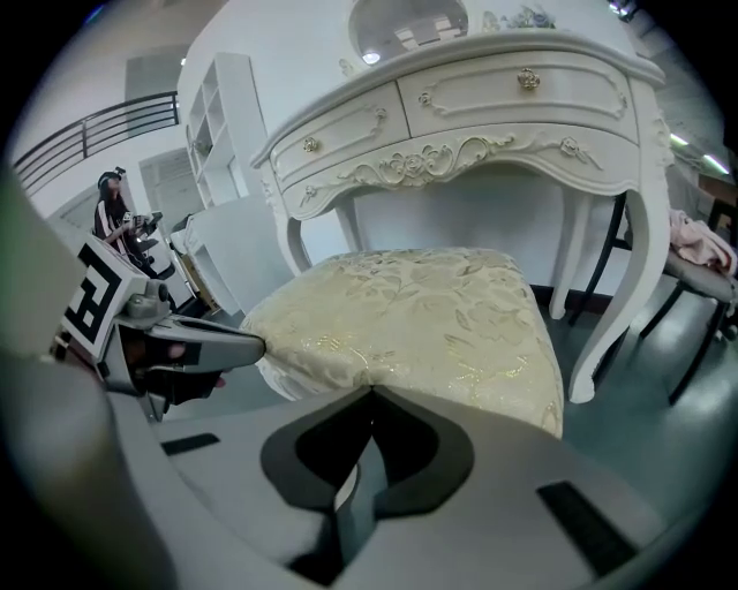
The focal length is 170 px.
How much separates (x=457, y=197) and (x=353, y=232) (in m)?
0.49

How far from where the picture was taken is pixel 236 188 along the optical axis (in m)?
1.22

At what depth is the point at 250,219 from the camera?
0.85 m

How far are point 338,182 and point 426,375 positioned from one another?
0.40 metres

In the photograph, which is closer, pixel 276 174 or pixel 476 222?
pixel 276 174

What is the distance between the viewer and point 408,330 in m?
0.13

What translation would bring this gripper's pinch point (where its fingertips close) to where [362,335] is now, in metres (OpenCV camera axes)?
(0.000, -0.025, 0.025)

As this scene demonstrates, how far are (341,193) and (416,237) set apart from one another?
0.49 m

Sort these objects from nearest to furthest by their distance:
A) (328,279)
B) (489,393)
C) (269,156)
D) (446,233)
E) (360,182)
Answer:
(489,393) < (328,279) < (360,182) < (269,156) < (446,233)

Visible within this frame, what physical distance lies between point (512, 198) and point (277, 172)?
770 millimetres

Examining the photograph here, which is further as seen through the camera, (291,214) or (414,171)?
(291,214)

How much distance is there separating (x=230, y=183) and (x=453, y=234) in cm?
191.6

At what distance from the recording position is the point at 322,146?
11.76 inches

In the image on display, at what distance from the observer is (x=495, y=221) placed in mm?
556

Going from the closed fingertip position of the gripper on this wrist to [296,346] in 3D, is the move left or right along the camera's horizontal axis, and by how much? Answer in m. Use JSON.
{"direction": "left", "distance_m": 0.057}

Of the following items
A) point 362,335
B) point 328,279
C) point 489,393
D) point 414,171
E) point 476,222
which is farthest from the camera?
point 476,222

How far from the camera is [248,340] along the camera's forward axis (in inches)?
5.51

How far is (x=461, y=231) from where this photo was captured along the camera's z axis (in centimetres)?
64.7

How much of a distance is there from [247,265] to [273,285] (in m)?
0.22

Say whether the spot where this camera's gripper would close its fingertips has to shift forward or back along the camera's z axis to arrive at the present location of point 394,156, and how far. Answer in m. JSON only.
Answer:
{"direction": "forward", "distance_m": 0.156}

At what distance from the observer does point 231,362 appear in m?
0.12

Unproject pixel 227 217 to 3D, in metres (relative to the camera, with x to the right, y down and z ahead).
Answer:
(-0.793, -0.449, 0.743)

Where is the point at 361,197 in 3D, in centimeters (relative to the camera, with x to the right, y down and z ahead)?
(-5.2, -48.9, 77.1)

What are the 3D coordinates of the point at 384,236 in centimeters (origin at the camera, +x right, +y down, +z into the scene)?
(6.1, -31.1, 84.3)

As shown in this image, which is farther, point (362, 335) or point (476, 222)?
point (476, 222)

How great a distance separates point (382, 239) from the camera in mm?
858

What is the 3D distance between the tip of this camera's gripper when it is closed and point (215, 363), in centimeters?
12.2
